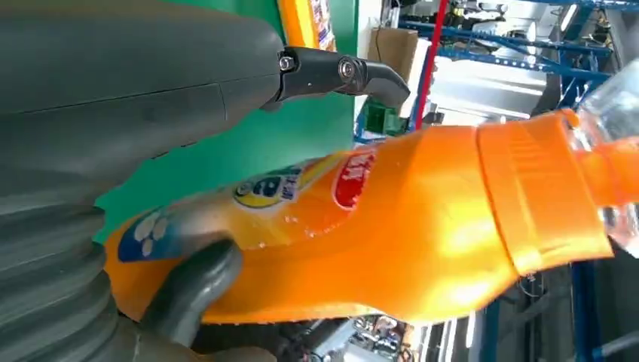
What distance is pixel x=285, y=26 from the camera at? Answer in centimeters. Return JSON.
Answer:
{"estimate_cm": 45.2}
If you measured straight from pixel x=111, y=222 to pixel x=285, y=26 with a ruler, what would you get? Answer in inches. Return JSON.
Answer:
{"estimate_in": 13.1}
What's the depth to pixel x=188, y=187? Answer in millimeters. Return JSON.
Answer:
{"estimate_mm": 390}
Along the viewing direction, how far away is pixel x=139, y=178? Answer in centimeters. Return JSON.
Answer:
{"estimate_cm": 31.8}
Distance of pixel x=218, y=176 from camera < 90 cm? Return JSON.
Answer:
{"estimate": true}
